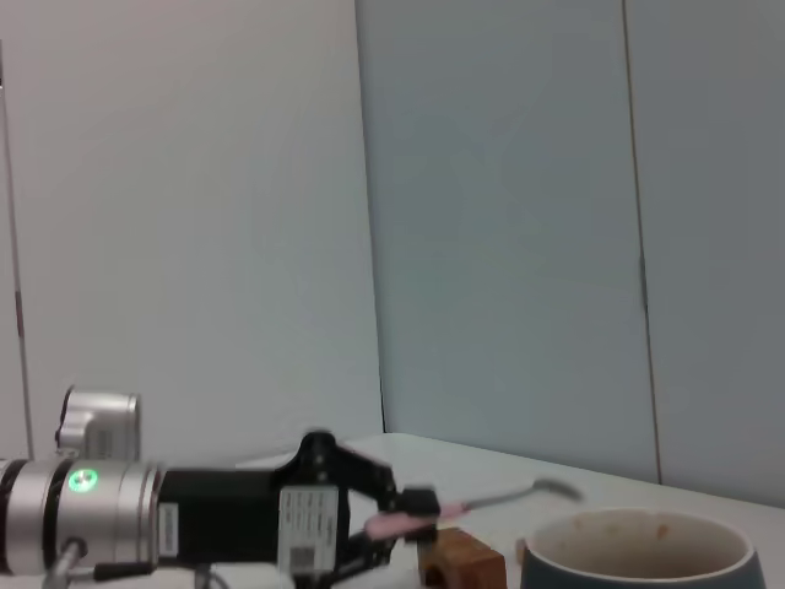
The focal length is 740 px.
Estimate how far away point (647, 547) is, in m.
0.296
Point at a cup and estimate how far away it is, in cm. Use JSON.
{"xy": [608, 549], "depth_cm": 29.7}
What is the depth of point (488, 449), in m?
0.833
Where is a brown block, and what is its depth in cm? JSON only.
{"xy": [459, 563], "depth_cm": 42.1}
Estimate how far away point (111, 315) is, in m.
0.787
